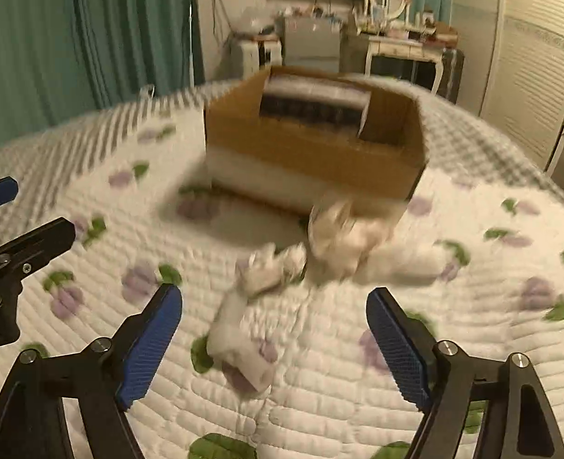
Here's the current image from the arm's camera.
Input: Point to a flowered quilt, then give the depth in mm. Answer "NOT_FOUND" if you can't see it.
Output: (321,399), 171 mm
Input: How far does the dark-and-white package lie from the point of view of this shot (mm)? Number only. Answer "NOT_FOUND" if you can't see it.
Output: 279
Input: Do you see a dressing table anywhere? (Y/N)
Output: Y
